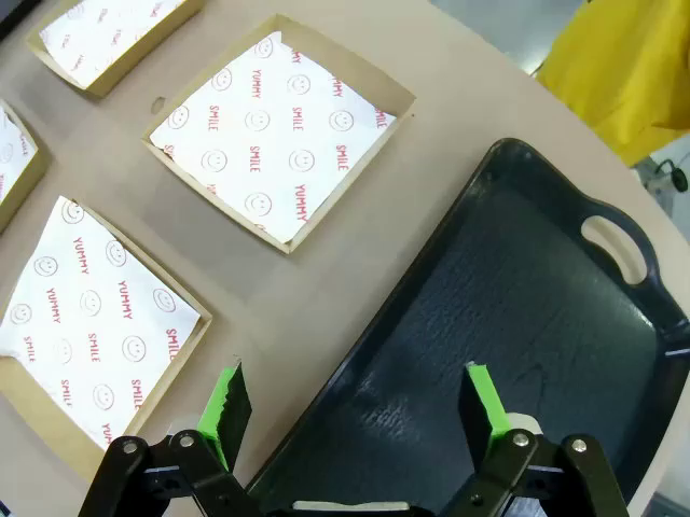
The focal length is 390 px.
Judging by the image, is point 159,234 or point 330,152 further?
point 330,152

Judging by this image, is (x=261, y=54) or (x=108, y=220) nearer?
(x=108, y=220)

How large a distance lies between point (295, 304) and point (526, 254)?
17.4 cm

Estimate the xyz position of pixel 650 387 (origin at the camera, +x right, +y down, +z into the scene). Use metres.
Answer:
(0.285, 0.112, 0.276)

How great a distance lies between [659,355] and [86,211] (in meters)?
0.490

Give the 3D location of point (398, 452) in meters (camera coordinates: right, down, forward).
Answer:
(0.034, 0.123, 0.238)

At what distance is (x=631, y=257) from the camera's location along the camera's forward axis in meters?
0.289

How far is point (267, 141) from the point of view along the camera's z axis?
0.872 ft

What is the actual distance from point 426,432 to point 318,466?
7.5cm

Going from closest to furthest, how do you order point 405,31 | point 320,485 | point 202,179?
1. point 320,485
2. point 202,179
3. point 405,31

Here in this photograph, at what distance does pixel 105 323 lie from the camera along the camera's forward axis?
0.230 metres

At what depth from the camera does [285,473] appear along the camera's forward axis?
226mm

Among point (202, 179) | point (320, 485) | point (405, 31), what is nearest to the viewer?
point (320, 485)

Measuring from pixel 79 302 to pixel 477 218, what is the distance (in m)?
0.288

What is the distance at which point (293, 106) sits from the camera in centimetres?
27.3

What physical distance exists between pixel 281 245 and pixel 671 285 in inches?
14.90

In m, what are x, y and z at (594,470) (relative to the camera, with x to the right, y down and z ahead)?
(0.061, 0.050, 0.073)

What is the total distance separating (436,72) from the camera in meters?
0.297

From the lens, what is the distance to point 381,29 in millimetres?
298

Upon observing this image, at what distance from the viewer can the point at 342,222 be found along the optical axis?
0.868 ft

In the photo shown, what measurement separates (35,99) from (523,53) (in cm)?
132.6

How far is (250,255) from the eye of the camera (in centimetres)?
25.3

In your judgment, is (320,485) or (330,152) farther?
(330,152)
